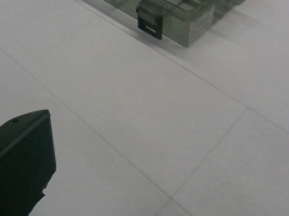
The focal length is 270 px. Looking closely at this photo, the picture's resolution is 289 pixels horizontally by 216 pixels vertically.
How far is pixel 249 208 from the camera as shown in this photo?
0.17 metres

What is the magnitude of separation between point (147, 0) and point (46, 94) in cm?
11.6

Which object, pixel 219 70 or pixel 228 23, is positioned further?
pixel 228 23

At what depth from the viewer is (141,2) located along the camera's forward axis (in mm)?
235

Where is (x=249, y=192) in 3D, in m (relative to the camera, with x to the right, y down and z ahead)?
(0.069, 0.056, 0.174)

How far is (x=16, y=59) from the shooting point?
0.26 meters

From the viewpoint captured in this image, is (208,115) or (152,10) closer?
(208,115)

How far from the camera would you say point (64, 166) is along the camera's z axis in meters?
0.20

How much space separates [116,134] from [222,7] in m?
0.15

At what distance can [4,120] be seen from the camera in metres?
0.22

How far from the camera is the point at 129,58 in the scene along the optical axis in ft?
0.81

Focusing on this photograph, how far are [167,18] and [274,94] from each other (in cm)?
10.9

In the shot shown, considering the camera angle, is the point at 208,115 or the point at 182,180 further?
the point at 208,115

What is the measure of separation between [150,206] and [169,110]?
0.07 metres

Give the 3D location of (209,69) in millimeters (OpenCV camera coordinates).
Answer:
(57, -34, 233)

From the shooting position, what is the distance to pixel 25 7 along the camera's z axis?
0.30 meters

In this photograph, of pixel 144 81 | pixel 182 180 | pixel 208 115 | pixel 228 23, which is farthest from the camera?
pixel 228 23

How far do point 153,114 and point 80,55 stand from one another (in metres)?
0.09

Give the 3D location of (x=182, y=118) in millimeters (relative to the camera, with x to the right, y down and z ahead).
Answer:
(29, 8, 209)

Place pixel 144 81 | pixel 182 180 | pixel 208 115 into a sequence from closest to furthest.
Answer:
pixel 182 180
pixel 208 115
pixel 144 81

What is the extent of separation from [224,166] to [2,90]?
191 millimetres

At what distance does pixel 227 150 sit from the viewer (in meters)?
0.19

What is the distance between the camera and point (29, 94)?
233 millimetres
